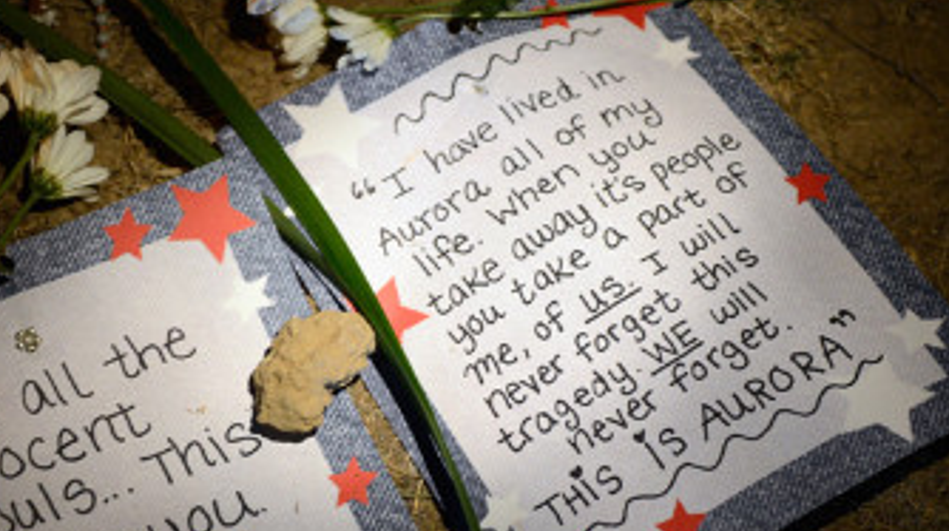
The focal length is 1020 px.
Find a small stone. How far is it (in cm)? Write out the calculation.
Position in the image: (308, 370)
Edges: (262, 424), (356, 313)
Size in the image = √((356 − 262)² + (424 − 313)²) = 145 px
True size ≈ 6.0 cm
Depth = focal length × true size ÷ size in the image = 1020 × 6.0 ÷ 145 = 42.2 cm
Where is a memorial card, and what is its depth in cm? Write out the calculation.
Position in the image: (629, 299)
Edges: (390, 55), (822, 498)
Size in the image = √((822 − 390)² + (498 − 55)²) = 619 px
True size ≈ 28.3 cm
Depth = focal length × true size ÷ size in the image = 1020 × 28.3 ÷ 619 = 46.6 cm
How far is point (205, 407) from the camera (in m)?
0.44
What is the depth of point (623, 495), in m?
0.45
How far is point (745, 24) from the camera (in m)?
0.53
